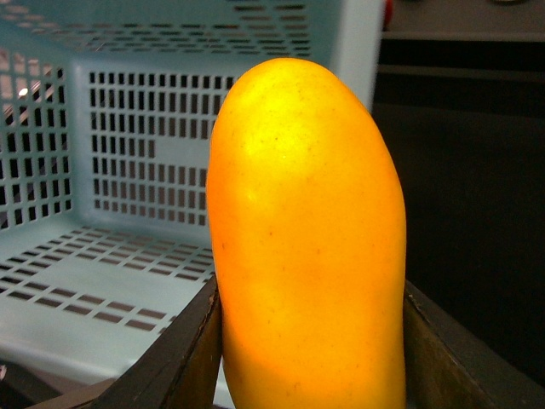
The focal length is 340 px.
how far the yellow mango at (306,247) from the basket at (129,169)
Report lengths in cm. Close to 39.0 cm.
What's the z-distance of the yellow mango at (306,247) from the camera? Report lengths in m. It's roughly 0.070 m from the lens.
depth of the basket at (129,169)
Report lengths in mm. Around 410 mm.
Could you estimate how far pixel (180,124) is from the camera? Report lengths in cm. 38.8 cm from the camera.
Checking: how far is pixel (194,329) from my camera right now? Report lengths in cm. Close to 7.3 cm.
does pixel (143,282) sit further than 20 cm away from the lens Yes.
